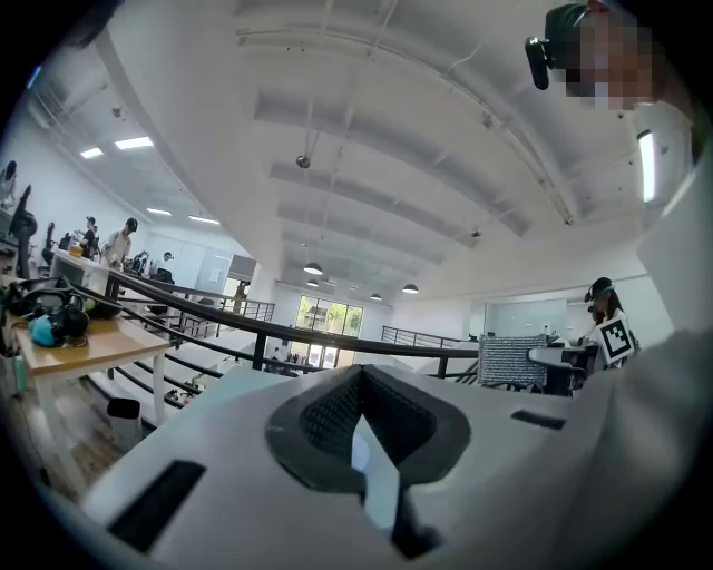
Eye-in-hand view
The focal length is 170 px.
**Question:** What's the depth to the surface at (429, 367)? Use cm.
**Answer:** 333.7cm

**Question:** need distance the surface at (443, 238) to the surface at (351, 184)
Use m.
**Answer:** 3.059m

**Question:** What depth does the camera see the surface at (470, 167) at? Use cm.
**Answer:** 232.2cm

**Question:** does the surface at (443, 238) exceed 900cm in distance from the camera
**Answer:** No

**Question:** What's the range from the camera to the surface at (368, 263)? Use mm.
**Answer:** 6811mm

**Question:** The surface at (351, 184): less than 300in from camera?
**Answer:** Yes

